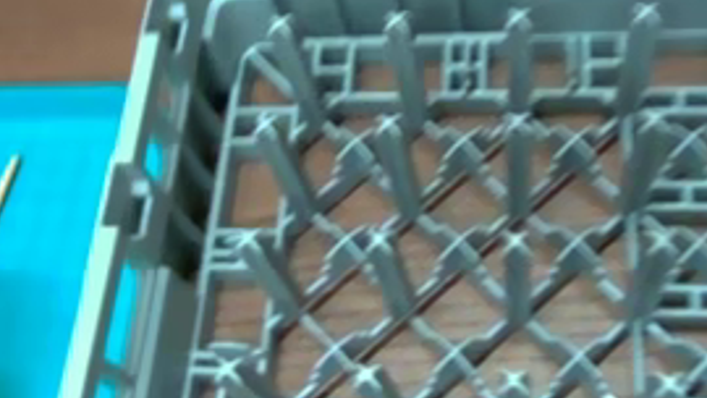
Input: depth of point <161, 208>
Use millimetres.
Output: 376 mm.
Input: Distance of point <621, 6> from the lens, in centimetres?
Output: 41.7 cm.
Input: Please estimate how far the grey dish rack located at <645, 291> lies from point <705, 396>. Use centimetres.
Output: 5.1 cm.
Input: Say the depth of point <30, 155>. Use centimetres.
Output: 48.8 cm.
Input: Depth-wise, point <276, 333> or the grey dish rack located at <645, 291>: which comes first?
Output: The grey dish rack located at <645, 291>.
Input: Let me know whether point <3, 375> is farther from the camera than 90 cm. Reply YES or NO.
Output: NO.
